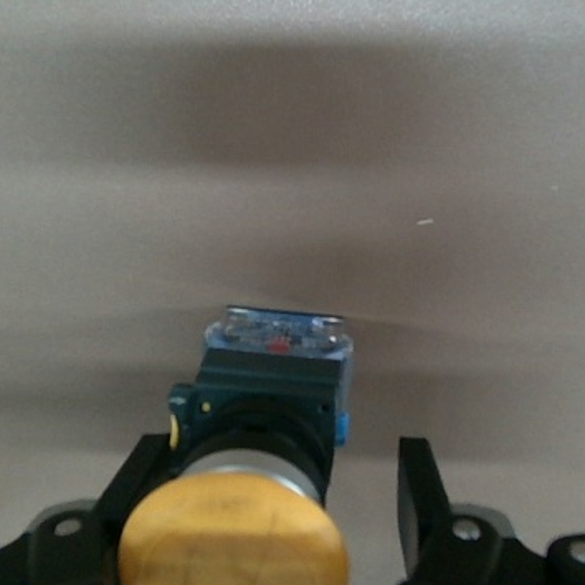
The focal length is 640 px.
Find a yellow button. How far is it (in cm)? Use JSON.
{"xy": [237, 557], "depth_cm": 10.1}
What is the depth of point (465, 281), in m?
0.169
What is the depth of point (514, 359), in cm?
17.6
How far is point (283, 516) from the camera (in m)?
0.101
